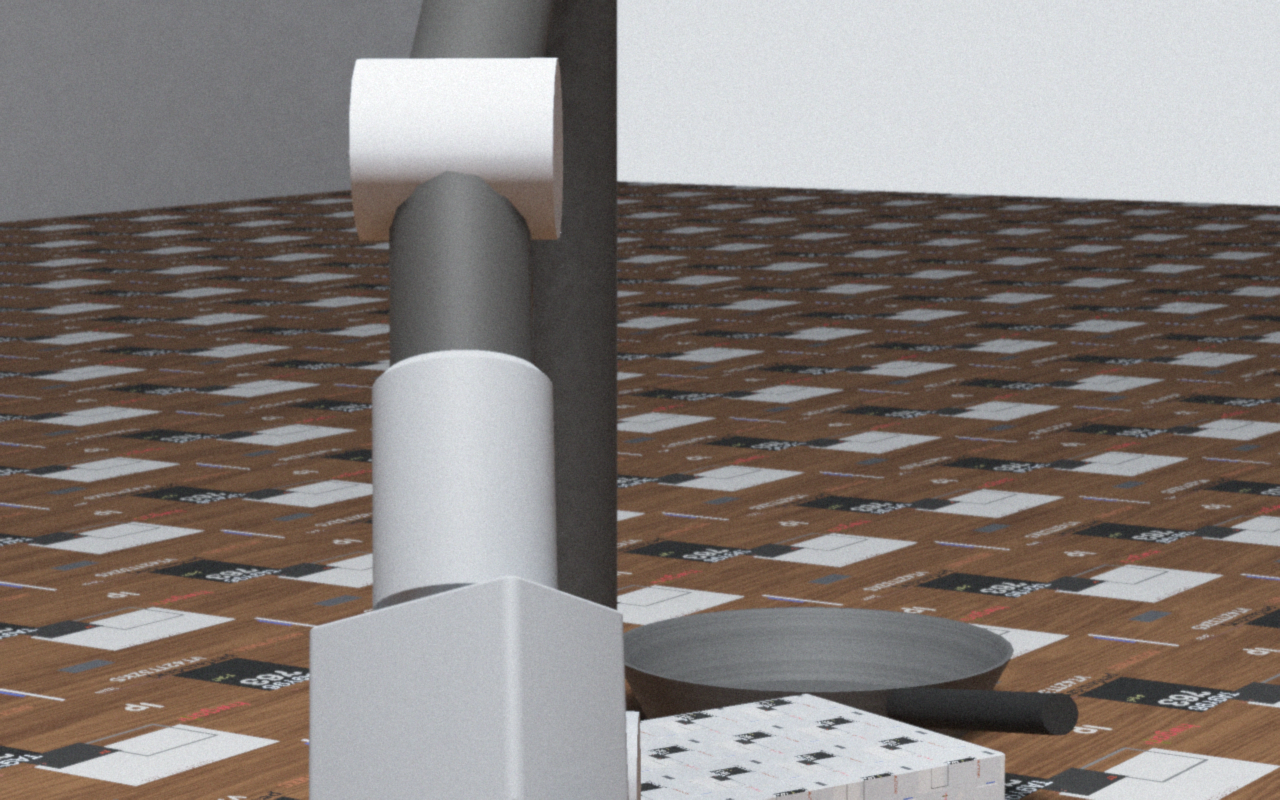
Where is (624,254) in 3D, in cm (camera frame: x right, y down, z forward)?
(-2.5, -23.4, 507.7)

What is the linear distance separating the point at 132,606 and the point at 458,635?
4.809ft

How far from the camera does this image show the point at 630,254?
5.08 m

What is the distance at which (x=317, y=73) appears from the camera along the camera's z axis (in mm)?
6561

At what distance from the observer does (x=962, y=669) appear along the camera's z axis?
75.81 inches

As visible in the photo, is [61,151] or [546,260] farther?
[61,151]

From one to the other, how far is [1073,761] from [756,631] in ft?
0.89

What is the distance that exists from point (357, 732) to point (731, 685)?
3.765ft

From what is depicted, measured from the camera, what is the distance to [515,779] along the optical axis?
792 millimetres

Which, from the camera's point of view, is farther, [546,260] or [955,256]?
[955,256]

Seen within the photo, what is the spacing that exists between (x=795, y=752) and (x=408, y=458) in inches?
29.69

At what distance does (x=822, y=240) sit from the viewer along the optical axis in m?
5.32

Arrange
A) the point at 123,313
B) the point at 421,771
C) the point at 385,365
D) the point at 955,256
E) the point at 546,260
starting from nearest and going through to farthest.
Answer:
the point at 421,771 → the point at 546,260 → the point at 385,365 → the point at 123,313 → the point at 955,256

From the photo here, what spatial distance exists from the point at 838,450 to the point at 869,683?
1.00 meters

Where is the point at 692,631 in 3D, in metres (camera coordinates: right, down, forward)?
(0.033, 0.144, 1.969)

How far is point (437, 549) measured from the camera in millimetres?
830

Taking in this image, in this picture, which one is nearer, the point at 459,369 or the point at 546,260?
the point at 459,369

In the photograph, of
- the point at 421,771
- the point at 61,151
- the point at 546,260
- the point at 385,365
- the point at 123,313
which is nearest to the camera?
the point at 421,771

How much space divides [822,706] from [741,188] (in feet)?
16.47

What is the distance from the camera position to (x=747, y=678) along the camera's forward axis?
1.97m

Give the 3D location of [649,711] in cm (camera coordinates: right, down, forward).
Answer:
(0.6, 18.2, 184.7)

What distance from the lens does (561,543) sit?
1.18 metres

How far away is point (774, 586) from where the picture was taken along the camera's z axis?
7.559 feet
